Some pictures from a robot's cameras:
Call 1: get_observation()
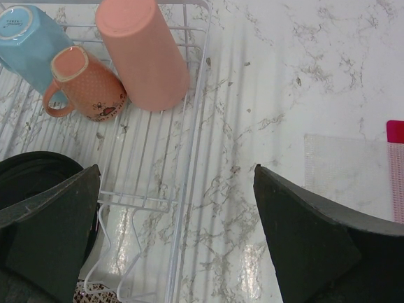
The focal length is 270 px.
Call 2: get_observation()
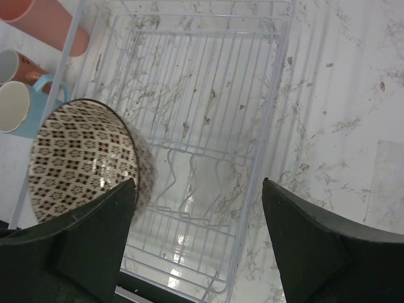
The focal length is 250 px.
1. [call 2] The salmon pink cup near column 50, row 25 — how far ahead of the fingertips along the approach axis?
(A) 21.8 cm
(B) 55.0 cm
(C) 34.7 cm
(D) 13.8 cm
C
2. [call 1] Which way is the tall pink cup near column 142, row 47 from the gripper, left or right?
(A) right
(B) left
B
